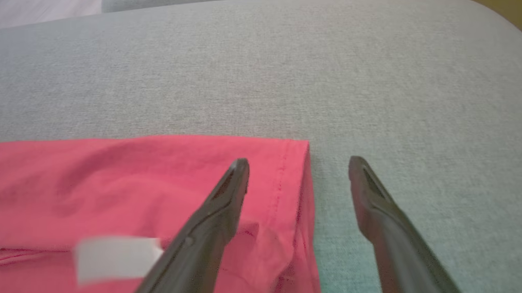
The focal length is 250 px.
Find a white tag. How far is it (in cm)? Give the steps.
Pixel: (112, 257)
Endpoints: (116, 236), (121, 278)
Span in the image = sqrt((121 - 116)**2 + (278 - 236)**2) = 42 px
Actual span ~ 2.2 cm
Depth = focal length * actual span / span in the image = 250 * 2.2 / 42 = 13.1 cm
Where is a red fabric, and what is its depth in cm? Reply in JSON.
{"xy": [57, 191], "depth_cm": 15.0}
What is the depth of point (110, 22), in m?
0.295
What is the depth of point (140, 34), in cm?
26.9
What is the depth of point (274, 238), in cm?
13.2
